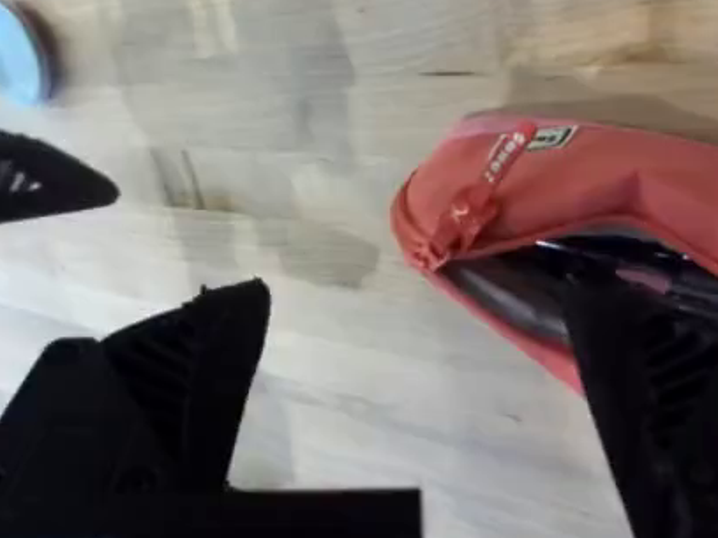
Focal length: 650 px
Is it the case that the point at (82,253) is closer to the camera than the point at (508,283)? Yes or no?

No.

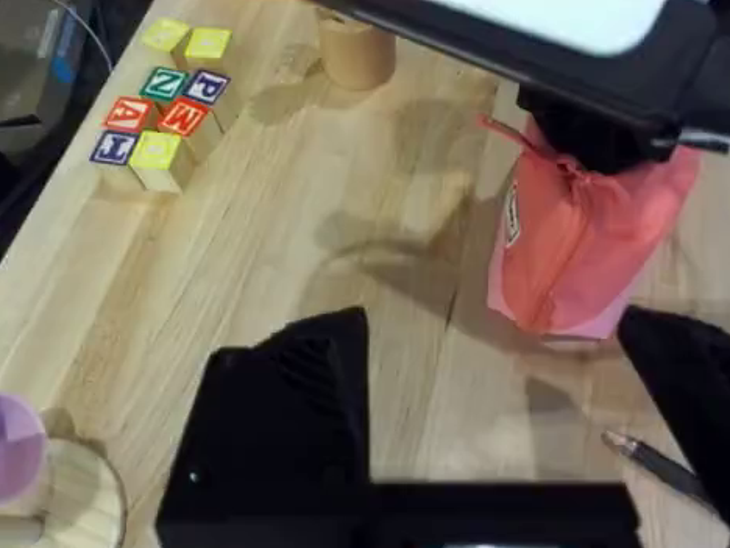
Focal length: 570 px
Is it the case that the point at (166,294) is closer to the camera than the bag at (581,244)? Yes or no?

No.

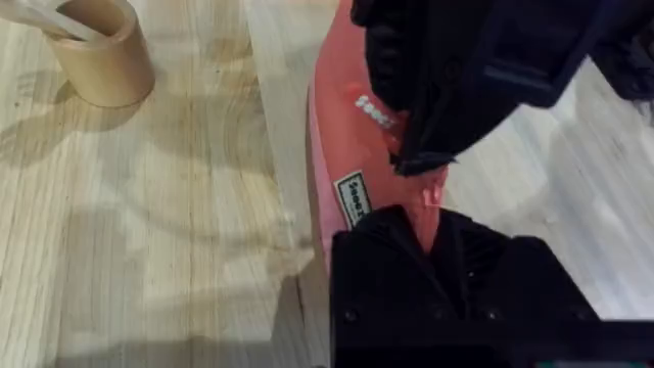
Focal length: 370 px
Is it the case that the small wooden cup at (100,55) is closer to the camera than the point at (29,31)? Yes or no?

Yes.

